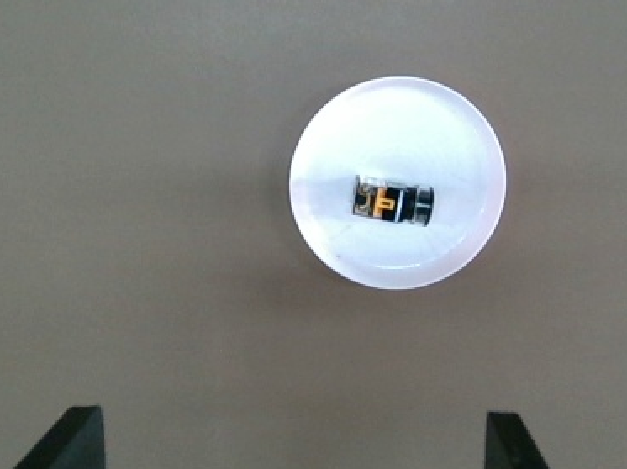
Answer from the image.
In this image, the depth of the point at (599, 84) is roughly 54.5 centimetres.
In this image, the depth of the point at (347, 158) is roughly 56.5 centimetres.
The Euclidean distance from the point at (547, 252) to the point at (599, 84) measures 15.5 centimetres.
